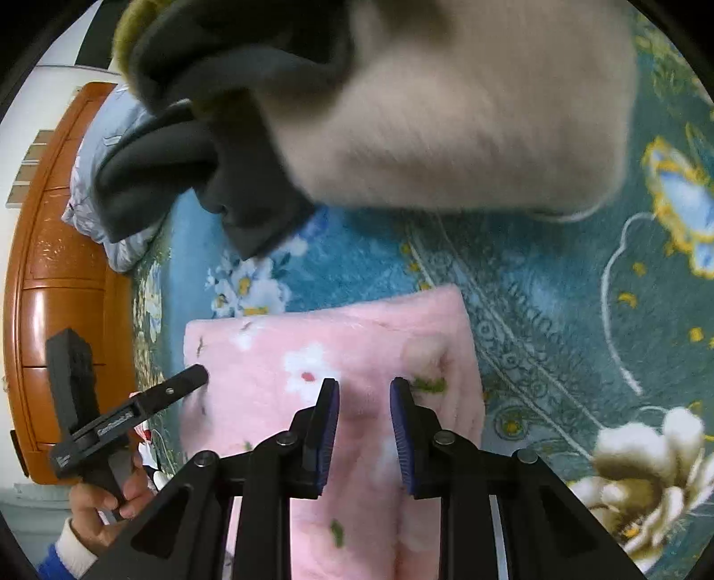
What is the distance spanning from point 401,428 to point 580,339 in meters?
0.101

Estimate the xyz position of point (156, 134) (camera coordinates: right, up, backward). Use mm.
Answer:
(-146, 127, -123)

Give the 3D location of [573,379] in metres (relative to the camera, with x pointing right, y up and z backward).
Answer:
(0.107, -0.035, -0.105)

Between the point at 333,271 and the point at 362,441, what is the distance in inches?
4.65

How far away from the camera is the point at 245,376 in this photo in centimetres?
17.6

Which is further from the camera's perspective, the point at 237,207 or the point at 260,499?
the point at 237,207

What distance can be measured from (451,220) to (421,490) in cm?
13.7

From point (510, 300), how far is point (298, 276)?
15.9cm

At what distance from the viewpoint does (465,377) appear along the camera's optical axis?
0.120m

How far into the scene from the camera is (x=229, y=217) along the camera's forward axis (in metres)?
0.205

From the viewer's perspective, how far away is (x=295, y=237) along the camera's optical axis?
8.75 inches

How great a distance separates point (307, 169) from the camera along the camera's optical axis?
0.123 metres

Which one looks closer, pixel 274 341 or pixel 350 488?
pixel 350 488

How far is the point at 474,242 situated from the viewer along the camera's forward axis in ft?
0.457

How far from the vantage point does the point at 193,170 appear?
0.166 meters

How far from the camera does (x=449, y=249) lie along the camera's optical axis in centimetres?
14.8

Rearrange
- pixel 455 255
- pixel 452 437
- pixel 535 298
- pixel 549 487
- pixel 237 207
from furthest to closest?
1. pixel 237 207
2. pixel 455 255
3. pixel 535 298
4. pixel 452 437
5. pixel 549 487

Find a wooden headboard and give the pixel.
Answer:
[58, 267]
